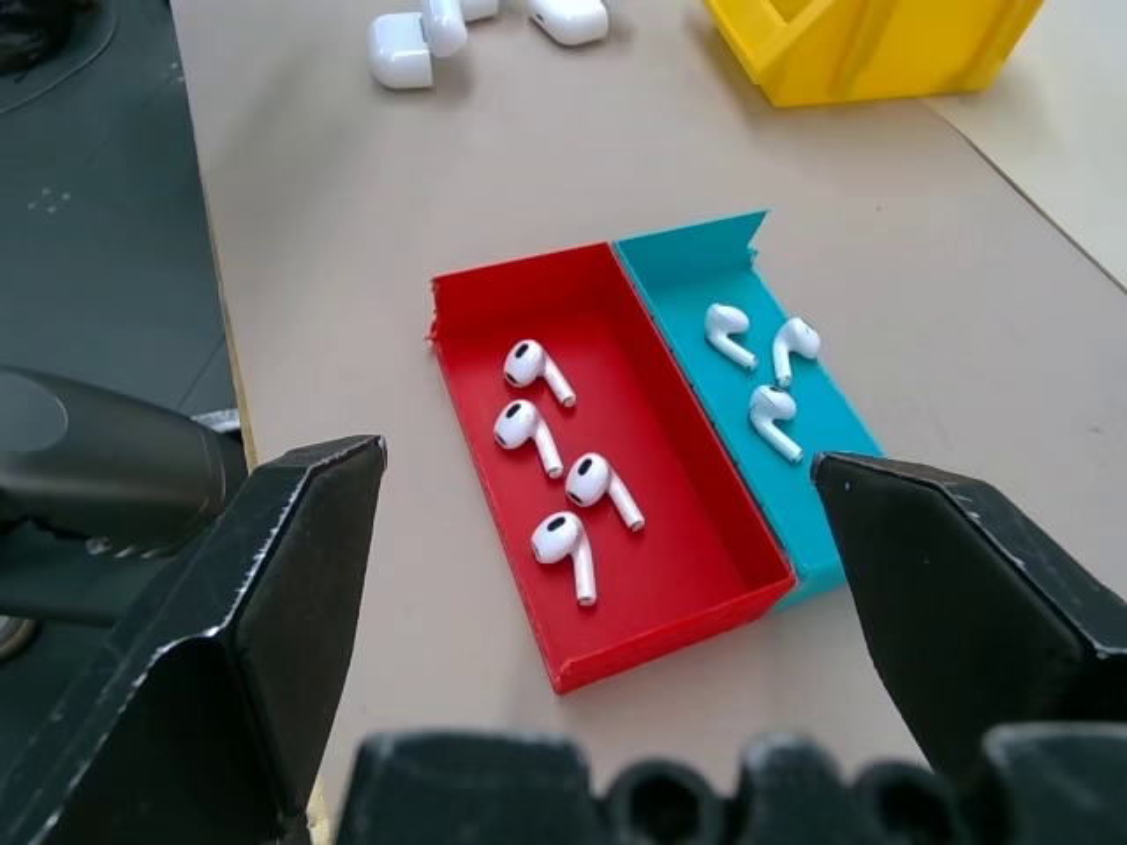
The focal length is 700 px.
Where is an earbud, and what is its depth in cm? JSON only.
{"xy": [592, 479], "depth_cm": 23.3}
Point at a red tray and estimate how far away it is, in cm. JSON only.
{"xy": [707, 571], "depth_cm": 22.7}
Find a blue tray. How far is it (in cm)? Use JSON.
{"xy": [691, 268], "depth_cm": 29.9}
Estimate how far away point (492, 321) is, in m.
0.277
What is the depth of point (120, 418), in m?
0.419
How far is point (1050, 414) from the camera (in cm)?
27.4
